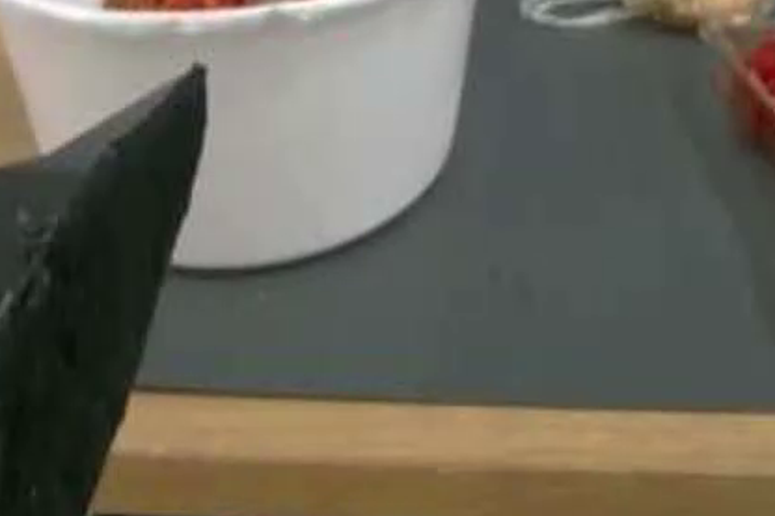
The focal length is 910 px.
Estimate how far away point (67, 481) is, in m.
0.094
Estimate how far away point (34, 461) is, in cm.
8.7
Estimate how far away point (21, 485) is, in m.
0.085
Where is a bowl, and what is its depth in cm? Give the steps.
Position in the image: (336, 88)
Edge pixels: (2, 42), (468, 42)
Apparent size = 468 - 2 = 466 px
Real size ≈ 17.9 cm
Distance from the camera = focal length * real size / apparent size = 910 * 17.9 / 466 = 35.0 cm
